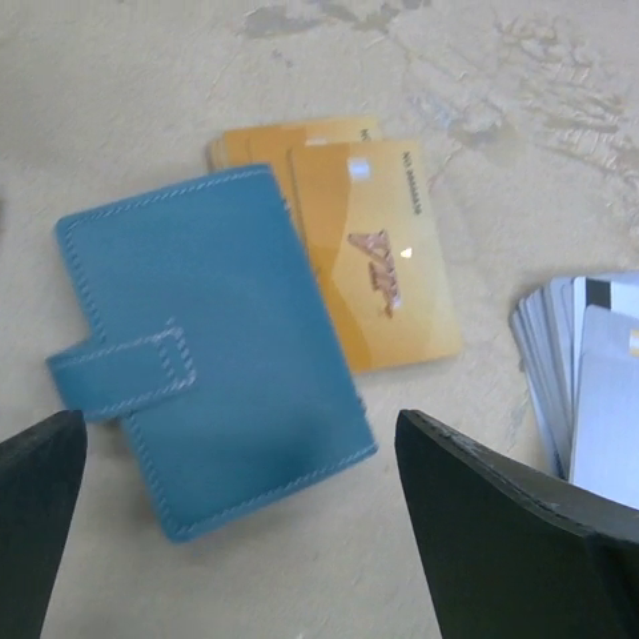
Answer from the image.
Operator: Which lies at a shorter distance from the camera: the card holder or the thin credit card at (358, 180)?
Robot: the card holder
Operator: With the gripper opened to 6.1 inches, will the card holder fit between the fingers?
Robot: yes
